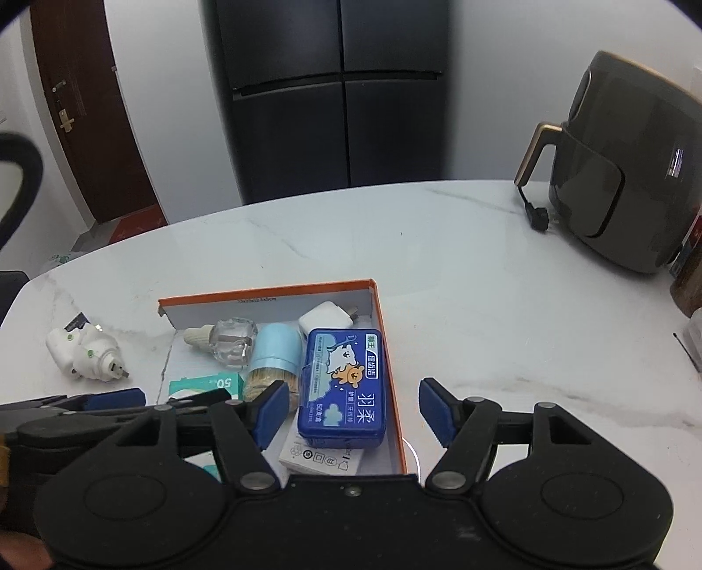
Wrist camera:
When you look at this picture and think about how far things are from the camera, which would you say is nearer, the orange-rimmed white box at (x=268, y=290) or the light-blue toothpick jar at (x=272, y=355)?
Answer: the light-blue toothpick jar
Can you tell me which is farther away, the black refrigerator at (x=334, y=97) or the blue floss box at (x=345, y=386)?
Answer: the black refrigerator
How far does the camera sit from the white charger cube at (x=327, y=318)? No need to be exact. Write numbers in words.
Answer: thirty centimetres
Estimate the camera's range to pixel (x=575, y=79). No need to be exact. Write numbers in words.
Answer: fifty centimetres
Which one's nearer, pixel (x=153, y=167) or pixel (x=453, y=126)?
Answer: pixel (x=153, y=167)
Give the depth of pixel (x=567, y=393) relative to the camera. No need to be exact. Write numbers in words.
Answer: twenty-seven centimetres
